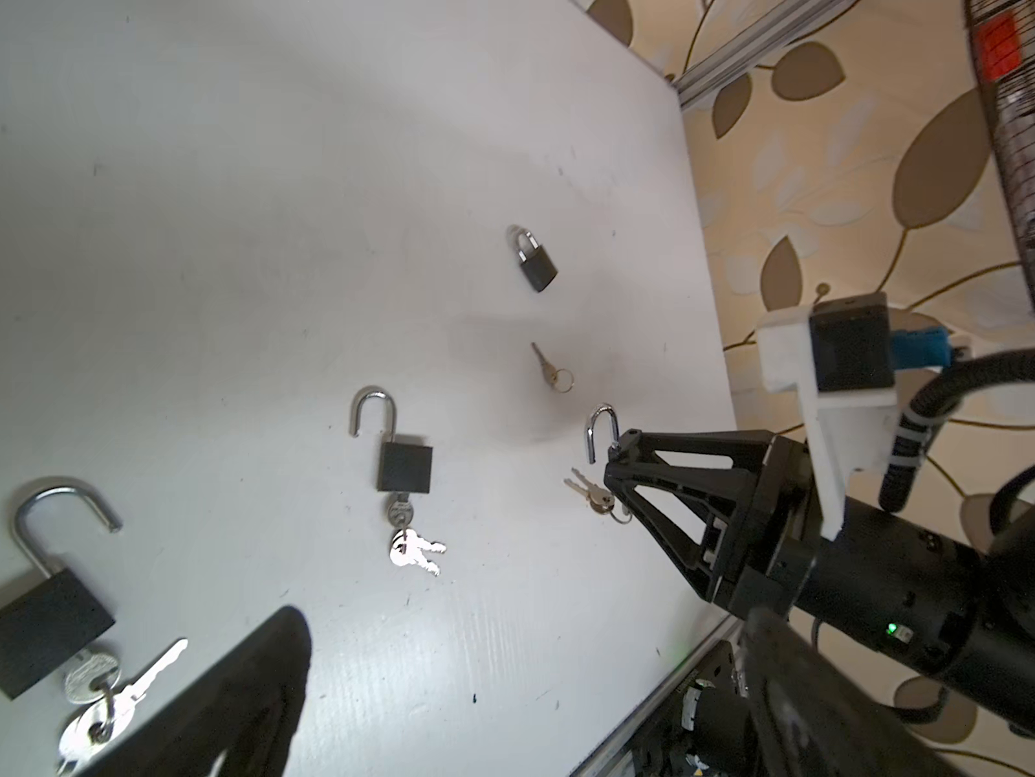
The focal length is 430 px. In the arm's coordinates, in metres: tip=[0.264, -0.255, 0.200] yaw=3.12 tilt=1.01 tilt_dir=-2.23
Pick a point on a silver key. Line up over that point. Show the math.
Silver key: at (91, 732)
Going straight down, the gripper lands at: (273, 574)
Error right in the picture ≈ -0.057 m
Error up in the picture ≈ -0.050 m
Picture right, in the arm's axes = (cos(yaw), sin(yaw)) = (cos(3.12), sin(3.12)) = (-1.000, 0.022)
Picture up, in the arm's axes = (-sin(yaw), cos(yaw)) = (-0.022, -1.000)
Move = error right × picture right + error up × picture up = -0.057 × (-1.000, 0.022) + (-0.050) × (-0.022, -1.000) = (0.058, 0.049) m
Goal = tip + move = (0.264, -0.255) + (0.058, 0.049) = (0.322, -0.206) m
Length of the move = √(0.058² + 0.049²) = 0.076 m
Already lined up (within 0.02 m)? 0.076 ≥ 0.02, so no
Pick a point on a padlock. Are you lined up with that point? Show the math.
Padlock: at (539, 270)
Going straight down, the gripper lands at: (273, 574)
Error right in the picture ≈ 0.172 m
Error up in the picture ≈ 0.223 m
Picture right, in the arm's axes = (cos(yaw), sin(yaw)) = (cos(3.12), sin(3.12)) = (-1.000, 0.022)
Picture up, in the arm's axes = (-sin(yaw), cos(yaw)) = (-0.022, -1.000)
Move = error right × picture right + error up × picture up = 0.172 × (-1.000, 0.022) + 0.223 × (-0.022, -1.000) = (-0.177, -0.219) m
Goal = tip + move = (0.264, -0.255) + (-0.177, -0.219) = (0.087, -0.474) m
Length of the move = √((-0.177)² + (-0.219)²) = 0.282 m
Lined up (within 0.02 m)? 0.282 ≥ 0.02, so no
